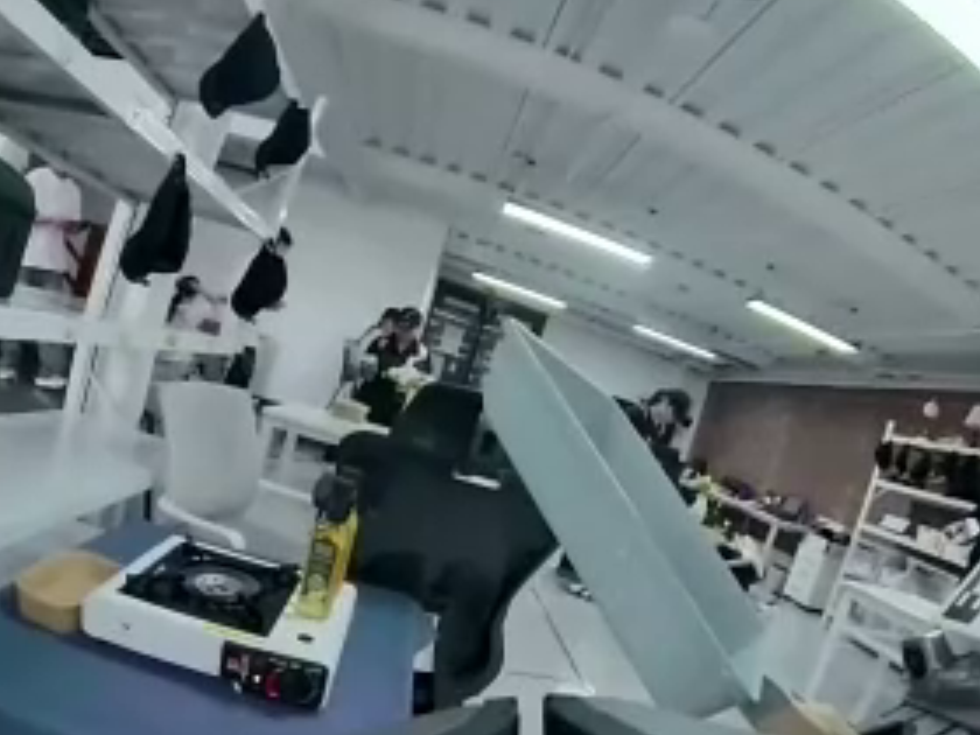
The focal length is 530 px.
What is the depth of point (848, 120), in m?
2.08
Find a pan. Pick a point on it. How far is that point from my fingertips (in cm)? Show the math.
Where the fingertips would meet: at (557, 669), depth ≈ 11.0 cm
Pan: at (617, 519), depth ≈ 20.3 cm
Ahead = object depth − fingertip depth = 20.3 − 11.0 = 9.3 cm
Right of the fingertips ≈ 3.0 cm
Down from the fingertips ≈ -1.7 cm
Distance = √(ahead² + right² + down²) = √(9.3² + 3.0² + (-1.7)²) = 9.9 cm
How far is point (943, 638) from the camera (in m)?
0.21
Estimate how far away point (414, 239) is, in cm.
475.8
